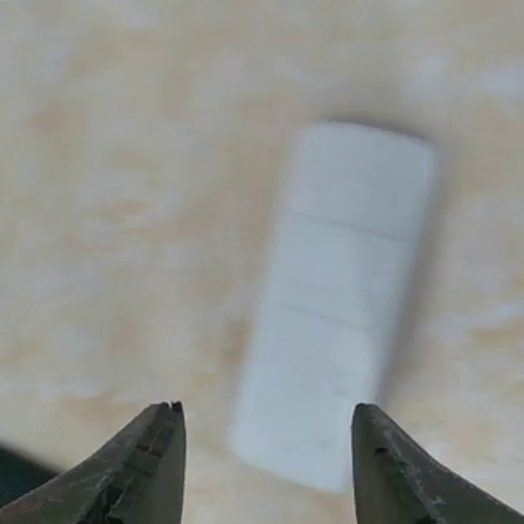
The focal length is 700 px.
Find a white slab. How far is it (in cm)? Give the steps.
Location: (338, 300)
Edges: (293, 481), (373, 128)
Size in the image = √((373 − 293)² + (481 − 128)²) = 362 px
Physical size ≈ 13.3 cm
Depth = focal length × physical size ÷ size in the image = 700 × 13.3 ÷ 362 = 25.7 cm
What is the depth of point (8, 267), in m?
0.32
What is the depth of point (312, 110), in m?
0.27
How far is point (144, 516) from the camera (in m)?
0.10
